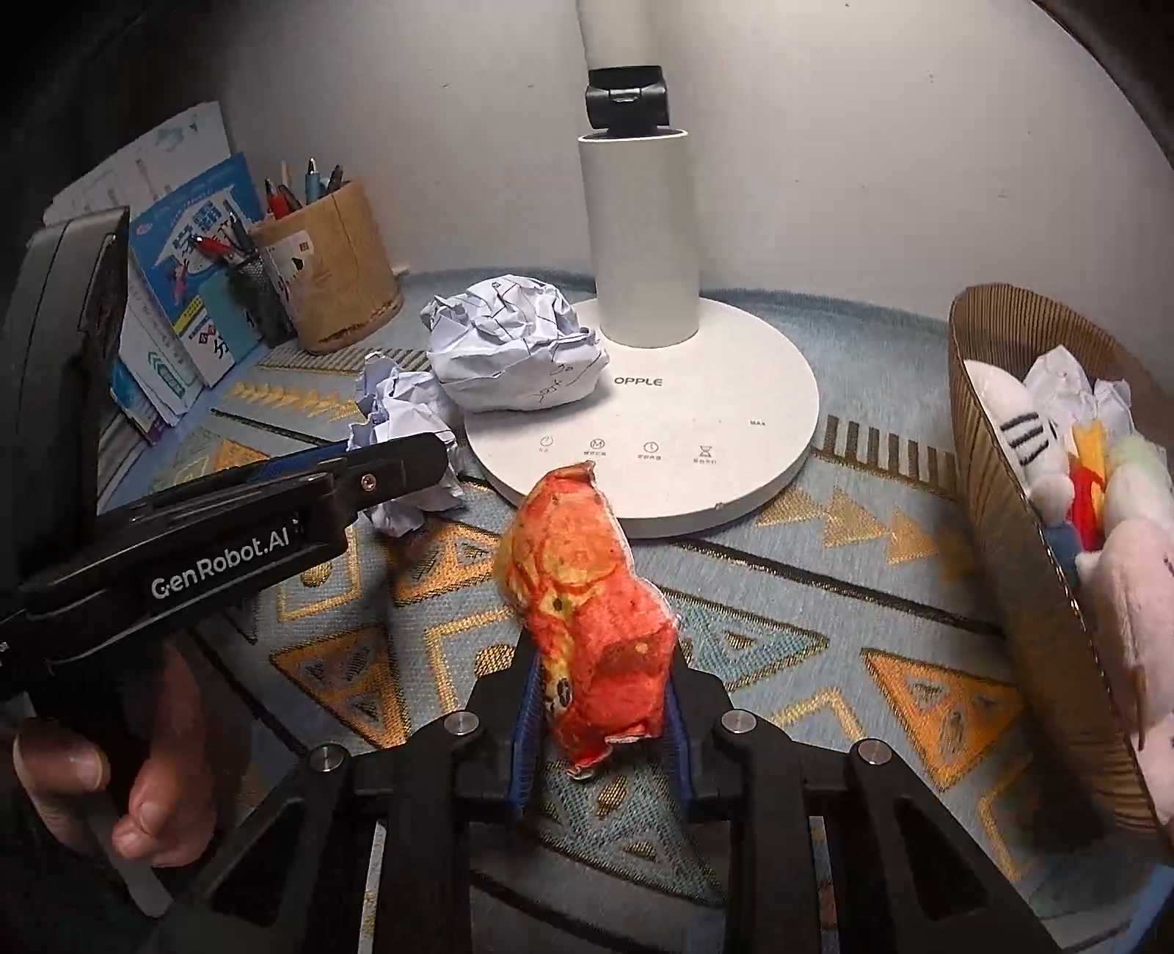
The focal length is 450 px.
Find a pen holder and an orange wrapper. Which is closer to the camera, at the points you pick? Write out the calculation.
Pen holder: at (323, 256), depth ≈ 23.2 cm
Orange wrapper: at (601, 627), depth ≈ 10.0 cm
Depths: 10.0 < 23.2
Closer: orange wrapper
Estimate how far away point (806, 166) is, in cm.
15.5
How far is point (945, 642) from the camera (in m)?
0.118
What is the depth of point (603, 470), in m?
0.159
